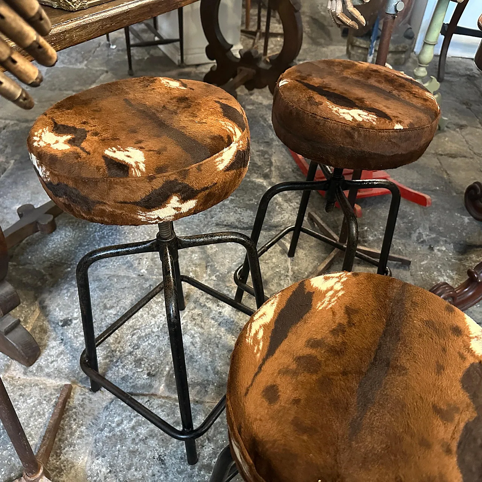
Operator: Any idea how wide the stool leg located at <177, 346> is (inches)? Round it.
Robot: Close to 1 in.
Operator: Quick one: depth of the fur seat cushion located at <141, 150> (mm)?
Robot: The fur seat cushion located at <141, 150> sits about 1094 mm away.
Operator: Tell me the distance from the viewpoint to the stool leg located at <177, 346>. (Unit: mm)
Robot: Looks like 1254 mm.
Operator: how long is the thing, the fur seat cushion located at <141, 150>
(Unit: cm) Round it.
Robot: 36 cm or so.
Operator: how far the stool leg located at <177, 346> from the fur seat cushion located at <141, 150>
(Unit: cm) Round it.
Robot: They're about 38 cm apart.
